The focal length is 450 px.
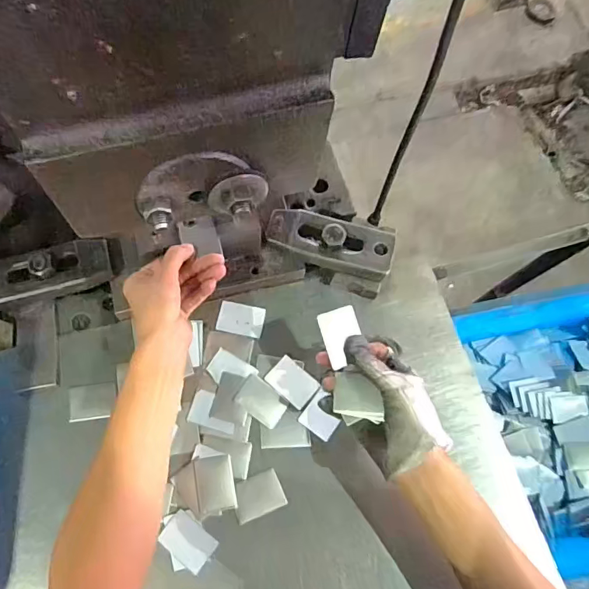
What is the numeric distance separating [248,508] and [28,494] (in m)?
0.212

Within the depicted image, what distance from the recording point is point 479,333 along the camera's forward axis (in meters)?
0.697

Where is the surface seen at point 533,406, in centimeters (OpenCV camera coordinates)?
(31.3, 15.6, 63.7)

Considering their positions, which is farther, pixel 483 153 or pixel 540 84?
pixel 540 84

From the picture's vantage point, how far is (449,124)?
1.672m

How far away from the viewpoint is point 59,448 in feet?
1.349

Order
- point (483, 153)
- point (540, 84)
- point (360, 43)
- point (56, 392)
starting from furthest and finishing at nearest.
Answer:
point (540, 84) > point (483, 153) > point (56, 392) > point (360, 43)

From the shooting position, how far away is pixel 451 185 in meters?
1.554

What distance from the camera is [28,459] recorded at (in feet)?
1.332

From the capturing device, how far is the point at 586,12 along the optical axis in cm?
178.0

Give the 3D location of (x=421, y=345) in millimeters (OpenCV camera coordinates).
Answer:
(129, 58, 494)

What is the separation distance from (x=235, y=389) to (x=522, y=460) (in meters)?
0.423

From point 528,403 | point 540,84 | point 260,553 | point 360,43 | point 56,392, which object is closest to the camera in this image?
point 360,43

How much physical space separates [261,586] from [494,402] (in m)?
0.419

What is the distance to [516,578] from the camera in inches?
12.87

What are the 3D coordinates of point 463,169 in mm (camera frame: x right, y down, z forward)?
(518, -383, 1546)

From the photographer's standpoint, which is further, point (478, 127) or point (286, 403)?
point (478, 127)

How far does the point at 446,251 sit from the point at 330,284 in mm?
1112

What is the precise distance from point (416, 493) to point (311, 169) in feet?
1.201

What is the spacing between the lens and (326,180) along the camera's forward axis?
0.556 meters

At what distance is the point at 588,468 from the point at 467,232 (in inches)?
38.82

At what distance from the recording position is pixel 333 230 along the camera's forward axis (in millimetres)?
476

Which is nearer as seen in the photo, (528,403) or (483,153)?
(528,403)
